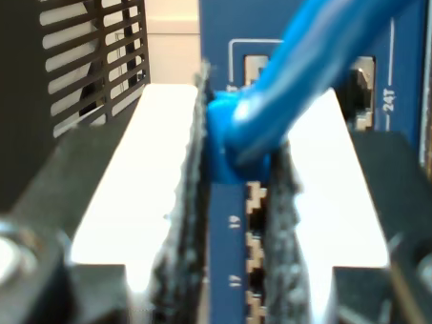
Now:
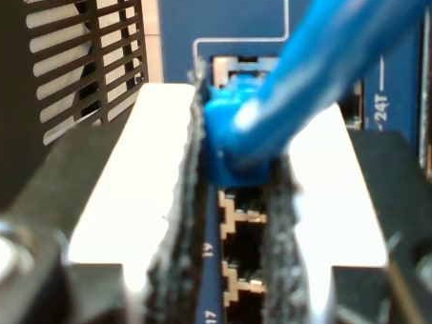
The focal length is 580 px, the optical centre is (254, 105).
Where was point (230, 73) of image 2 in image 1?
[260, 70]
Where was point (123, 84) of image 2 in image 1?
[125, 81]
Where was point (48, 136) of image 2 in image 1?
[57, 129]
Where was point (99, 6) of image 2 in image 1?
[105, 5]
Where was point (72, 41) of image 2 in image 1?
[81, 38]
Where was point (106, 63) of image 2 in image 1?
[110, 60]
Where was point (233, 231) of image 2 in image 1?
[258, 206]
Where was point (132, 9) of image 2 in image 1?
[135, 8]
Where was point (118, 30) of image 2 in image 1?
[122, 29]
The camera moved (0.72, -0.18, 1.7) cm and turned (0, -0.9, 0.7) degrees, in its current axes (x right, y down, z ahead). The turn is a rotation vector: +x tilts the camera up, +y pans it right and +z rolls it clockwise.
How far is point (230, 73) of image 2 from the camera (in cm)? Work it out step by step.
Same point in image 1: (260, 70)
Lens distortion: small
Corrected for the turn = (260, 70) rotated by (0, 0.9, -0.7) degrees = (269, 70)
Shift in x = 269 - 230 = 39 px
Pixels from centre = 269 - 254 = 15 px
Depth = (focal length * move right - pixels from centre * move ahead) / shift = (580 * 0.72 - 15 * 1.7) / 39 = (417.6 - 25.5) / 39 = 392.1 / 39 = 10.1 cm
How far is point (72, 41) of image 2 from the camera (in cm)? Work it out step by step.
Same point in image 1: (81, 38)
Lens distortion: small
Corrected for the turn = (81, 38) rotated by (0, 0.9, -0.7) degrees = (90, 40)
Shift in x = 90 - 72 = 18 px
Pixels from centre = 90 - 254 = -164 px
Depth = (focal length * move right - pixels from centre * move ahead) / shift = (580 * 0.72 - (-164) * 1.7) / 18 = (417.6 - (-278.8)) / 18 = 696.4 / 18 = 38.7 cm
